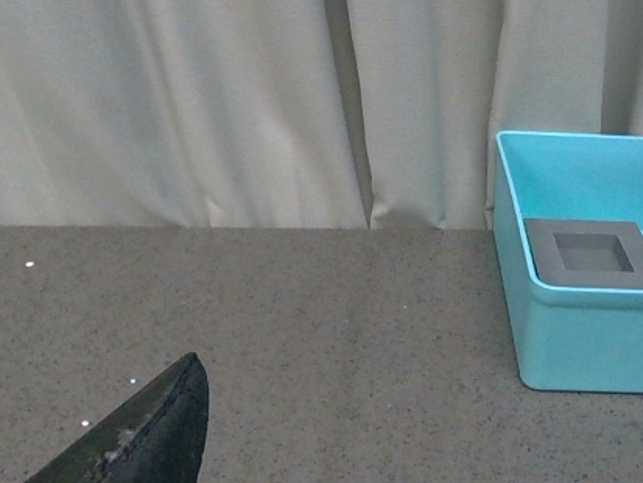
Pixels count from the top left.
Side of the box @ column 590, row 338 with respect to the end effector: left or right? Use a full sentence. Horizontally, the box @ column 590, row 338 is offset from the gripper to the right.
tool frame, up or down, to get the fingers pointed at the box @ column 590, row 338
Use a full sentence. In the gripper frame, the vertical direction toward the box @ column 590, row 338 is down.
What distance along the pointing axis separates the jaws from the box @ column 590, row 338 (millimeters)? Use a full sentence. Along where the gripper points, the separation between its tips and the box @ column 590, row 338 is 250mm.
